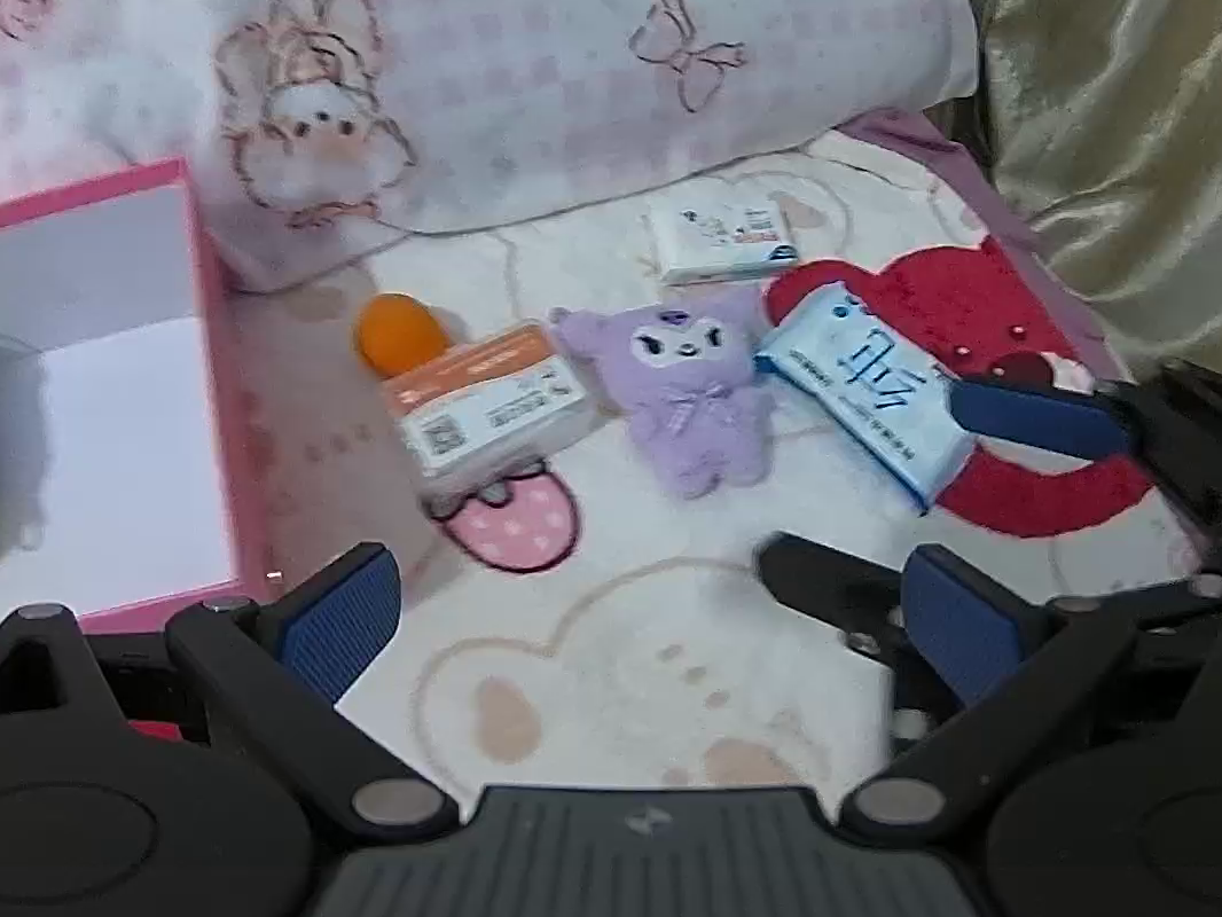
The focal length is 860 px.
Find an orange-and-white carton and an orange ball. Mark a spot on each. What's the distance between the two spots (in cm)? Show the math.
Orange-and-white carton: at (496, 416), depth: about 38.0 cm
Orange ball: at (401, 332), depth: about 39.5 cm
Gap in the image plane: about 6.2 cm
Depth gap = 39.5 - 38.0 = 1.5 cm
Straight-line distance = sqrt(gap in the image plane^2 + depth gap^2) = sqrt(6.2^2 + 1.5^2) = 6.4 cm
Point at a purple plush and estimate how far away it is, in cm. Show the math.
Location: (697, 393)
Edges: (653, 306), (680, 499)
Apparent span = sqrt((680 - 653)^2 + (499 - 306)^2) = 195 px
True span: about 9.7 cm
Depth = focal length * true span / apparent span = 860 * 9.7 / 195 = 42.8 cm
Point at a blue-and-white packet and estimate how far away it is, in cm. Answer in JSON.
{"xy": [863, 393], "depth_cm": 43.2}
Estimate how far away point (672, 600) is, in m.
0.372
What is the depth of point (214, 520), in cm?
35.5
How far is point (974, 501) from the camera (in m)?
0.422
